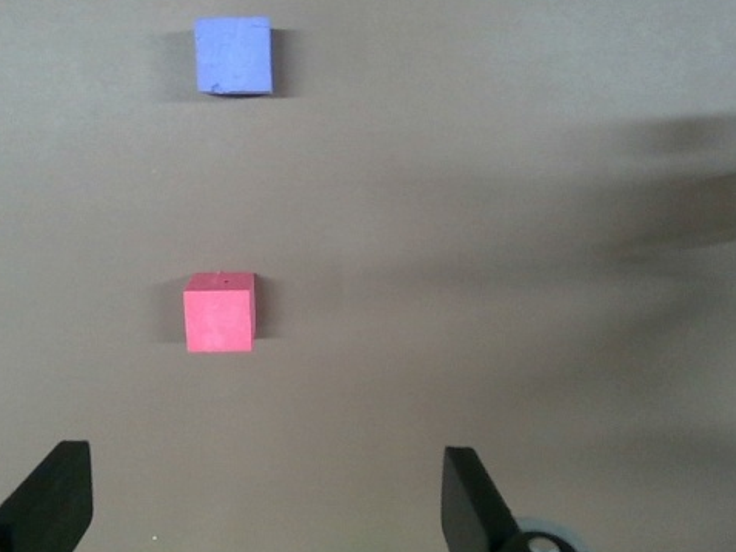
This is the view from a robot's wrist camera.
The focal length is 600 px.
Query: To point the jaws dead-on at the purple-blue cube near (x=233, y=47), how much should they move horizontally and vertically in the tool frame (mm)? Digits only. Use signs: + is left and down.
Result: [49, -204]
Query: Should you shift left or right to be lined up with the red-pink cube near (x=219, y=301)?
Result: left
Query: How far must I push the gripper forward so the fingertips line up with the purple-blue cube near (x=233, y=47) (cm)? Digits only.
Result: 34.5
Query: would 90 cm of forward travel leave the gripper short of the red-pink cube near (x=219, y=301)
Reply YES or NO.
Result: NO
